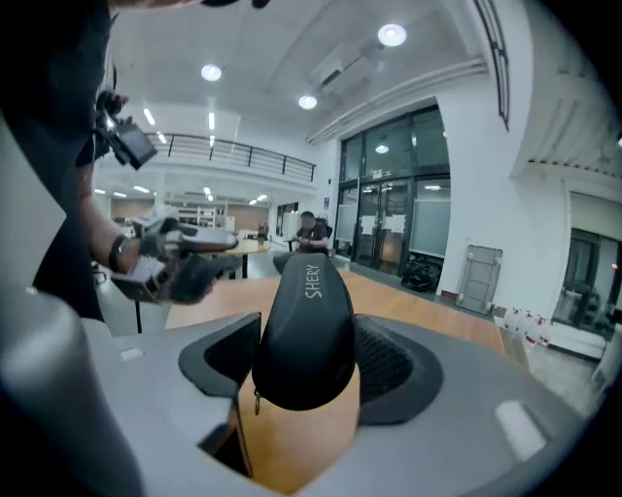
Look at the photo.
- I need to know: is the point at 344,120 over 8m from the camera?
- No.
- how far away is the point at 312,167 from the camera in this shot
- 5.26m.
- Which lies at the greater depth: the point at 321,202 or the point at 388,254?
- The point at 321,202.
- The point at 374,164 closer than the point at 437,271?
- No.
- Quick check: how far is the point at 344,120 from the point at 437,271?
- 4.74m.
